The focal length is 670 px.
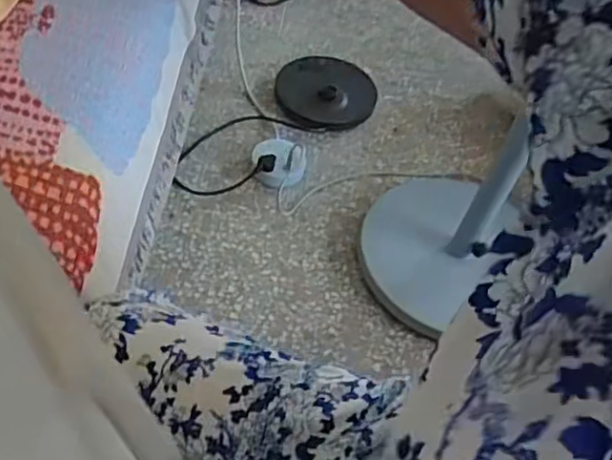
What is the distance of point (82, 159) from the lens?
0.641 m

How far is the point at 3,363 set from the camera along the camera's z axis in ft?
1.248

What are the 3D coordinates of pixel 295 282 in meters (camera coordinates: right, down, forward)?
(-0.017, 0.086, 1.096)

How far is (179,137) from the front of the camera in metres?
0.879

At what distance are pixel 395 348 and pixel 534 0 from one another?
83.1cm

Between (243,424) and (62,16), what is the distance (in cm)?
50.7

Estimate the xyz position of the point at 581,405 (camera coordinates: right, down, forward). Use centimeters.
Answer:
(10.7, 6.8, 26.6)

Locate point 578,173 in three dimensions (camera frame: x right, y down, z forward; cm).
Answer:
(10.4, -2.1, 26.8)

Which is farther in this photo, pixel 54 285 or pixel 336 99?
pixel 336 99

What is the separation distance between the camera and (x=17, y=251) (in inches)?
14.81

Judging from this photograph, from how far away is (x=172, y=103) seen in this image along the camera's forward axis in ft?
2.848

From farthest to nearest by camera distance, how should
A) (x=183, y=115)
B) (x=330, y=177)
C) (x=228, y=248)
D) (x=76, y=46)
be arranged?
(x=330, y=177) → (x=228, y=248) → (x=183, y=115) → (x=76, y=46)

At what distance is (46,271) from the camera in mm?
395

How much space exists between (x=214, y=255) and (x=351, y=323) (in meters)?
0.254

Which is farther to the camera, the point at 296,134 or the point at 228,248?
the point at 296,134

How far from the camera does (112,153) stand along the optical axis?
68.3cm

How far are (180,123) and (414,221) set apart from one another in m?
0.437

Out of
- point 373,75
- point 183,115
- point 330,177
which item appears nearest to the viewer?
point 183,115

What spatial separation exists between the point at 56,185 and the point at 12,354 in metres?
0.262

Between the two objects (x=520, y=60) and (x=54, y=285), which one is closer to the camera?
(x=520, y=60)

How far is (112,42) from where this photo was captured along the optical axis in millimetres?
737

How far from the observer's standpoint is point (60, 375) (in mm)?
407

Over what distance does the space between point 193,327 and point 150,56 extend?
40.3 centimetres
